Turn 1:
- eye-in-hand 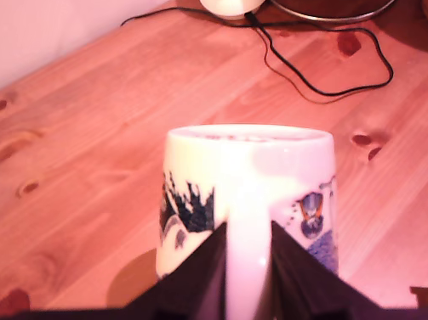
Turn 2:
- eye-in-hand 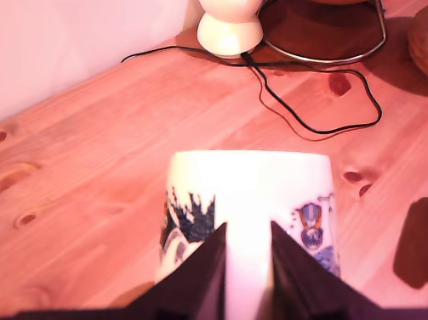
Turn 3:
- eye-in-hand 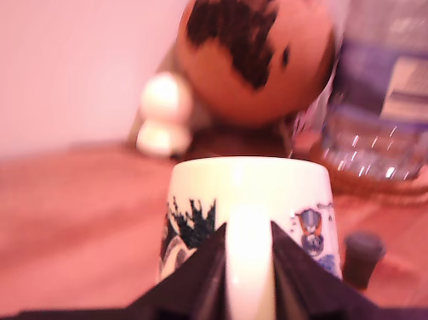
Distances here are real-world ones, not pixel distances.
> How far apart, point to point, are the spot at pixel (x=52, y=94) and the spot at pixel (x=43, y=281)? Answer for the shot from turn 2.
225mm
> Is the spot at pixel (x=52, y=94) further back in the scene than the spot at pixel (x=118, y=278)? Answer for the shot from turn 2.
Yes
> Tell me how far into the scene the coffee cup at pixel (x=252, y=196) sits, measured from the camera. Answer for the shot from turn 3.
133mm
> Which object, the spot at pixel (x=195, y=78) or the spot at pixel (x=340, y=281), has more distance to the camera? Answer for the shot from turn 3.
The spot at pixel (x=195, y=78)
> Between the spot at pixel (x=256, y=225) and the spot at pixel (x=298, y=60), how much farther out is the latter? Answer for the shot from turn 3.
373mm
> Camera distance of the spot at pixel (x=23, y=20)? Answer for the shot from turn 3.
464mm
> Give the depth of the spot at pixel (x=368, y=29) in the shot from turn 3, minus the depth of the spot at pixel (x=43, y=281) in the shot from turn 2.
153mm
